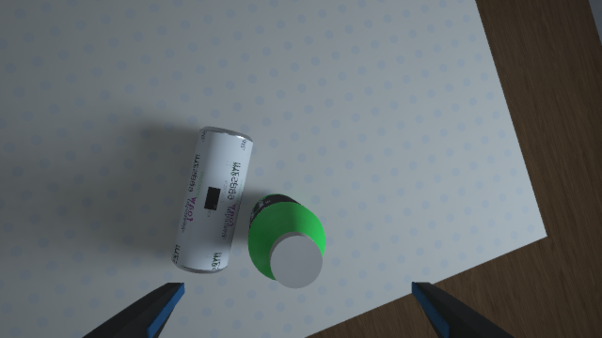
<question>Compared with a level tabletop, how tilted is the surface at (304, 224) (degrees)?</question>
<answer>65</answer>
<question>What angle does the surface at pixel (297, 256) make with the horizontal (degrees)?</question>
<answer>0</answer>
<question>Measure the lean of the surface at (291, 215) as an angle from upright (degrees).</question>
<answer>25</answer>
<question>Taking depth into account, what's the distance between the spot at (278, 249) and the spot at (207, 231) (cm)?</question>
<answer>12.7</answer>
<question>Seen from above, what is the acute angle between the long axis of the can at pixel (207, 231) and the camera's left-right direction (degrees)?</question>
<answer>78</answer>
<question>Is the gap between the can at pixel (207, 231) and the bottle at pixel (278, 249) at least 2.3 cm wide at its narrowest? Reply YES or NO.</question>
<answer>NO</answer>
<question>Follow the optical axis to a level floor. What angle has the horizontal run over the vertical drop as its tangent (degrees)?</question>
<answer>9</answer>
